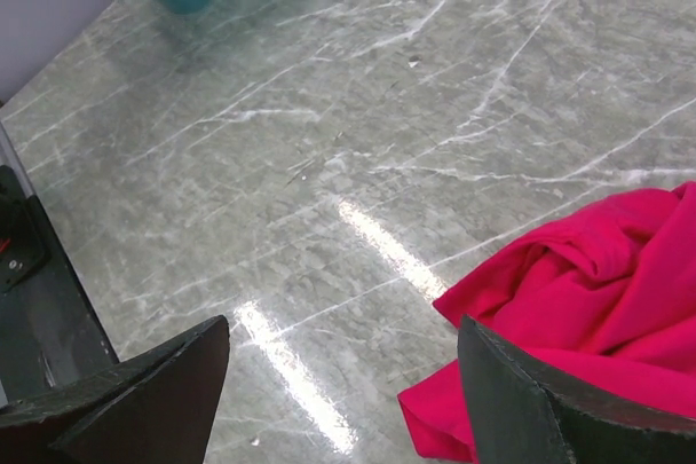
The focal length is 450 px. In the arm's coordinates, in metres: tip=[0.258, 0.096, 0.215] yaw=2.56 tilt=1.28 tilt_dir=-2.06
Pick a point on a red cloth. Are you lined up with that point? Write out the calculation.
Red cloth: pixel (603, 292)
Going straight down, the gripper lands at: (426, 391)
Error right in the picture ≈ 0.105 m
Error up in the picture ≈ 0.044 m
Picture right, in the arm's axes = (cos(yaw), sin(yaw)) = (cos(2.56), sin(2.56)) = (-0.836, 0.549)
Picture up, in the arm's axes = (-sin(yaw), cos(yaw)) = (-0.549, -0.836)
Move = error right × picture right + error up × picture up = 0.105 × (-0.836, 0.549) + 0.044 × (-0.549, -0.836) = (-0.112, 0.021) m
New position = tip + move = (0.258, 0.096) + (-0.112, 0.021) = (0.146, 0.117) m
Distance to move = √((-0.112)² + 0.021²) = 0.114 m
Lined up (within 0.02 m)? 0.114 ≥ 0.02, so no
